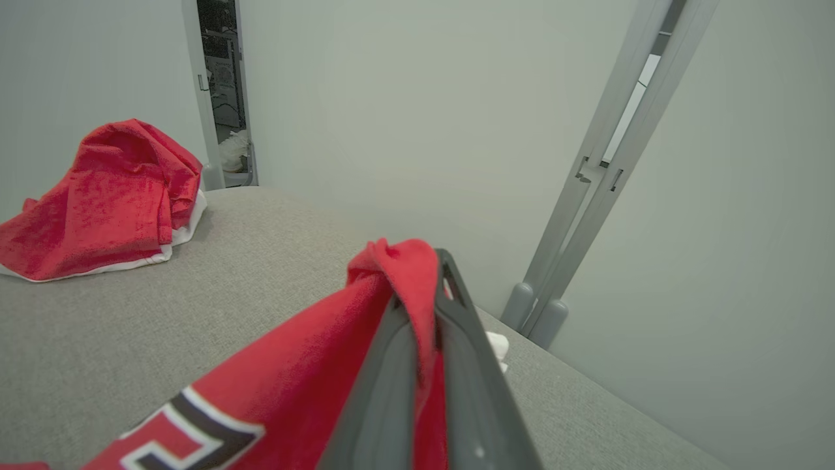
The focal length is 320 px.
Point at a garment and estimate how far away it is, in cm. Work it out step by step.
Pixel: (122, 206)
Endpoints: (88, 135), (108, 270)
Apparent size = √((108 - 88)² + (270 - 135)²) = 136 px
Physical size ≈ 13.7 cm
Depth = focal length · physical size / apparent size = 320 · 13.7 / 136 = 32.2 cm
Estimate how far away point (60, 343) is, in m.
0.247
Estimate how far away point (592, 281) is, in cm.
54.2
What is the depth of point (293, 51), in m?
0.797
